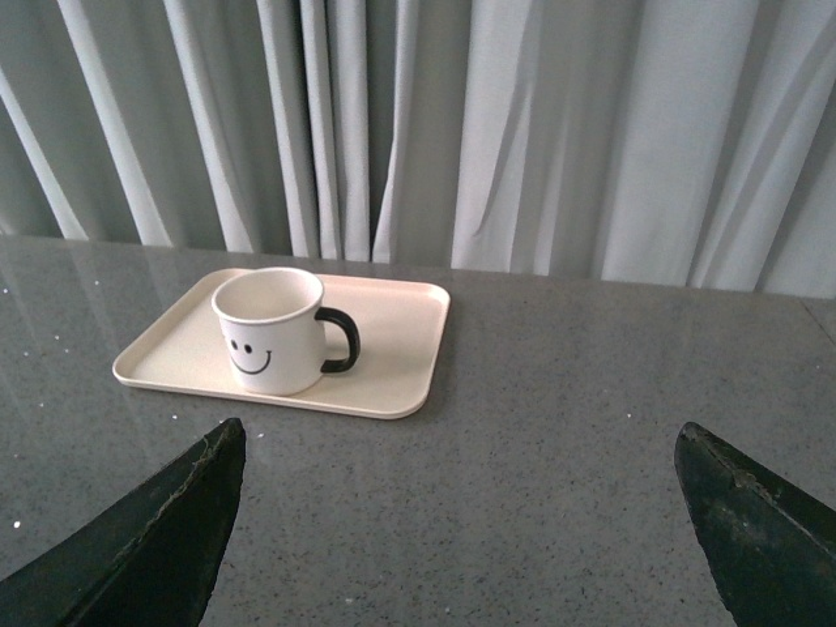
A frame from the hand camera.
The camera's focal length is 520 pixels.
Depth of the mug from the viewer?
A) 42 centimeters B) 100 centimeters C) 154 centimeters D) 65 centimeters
A
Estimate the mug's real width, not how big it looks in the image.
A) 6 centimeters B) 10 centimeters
B
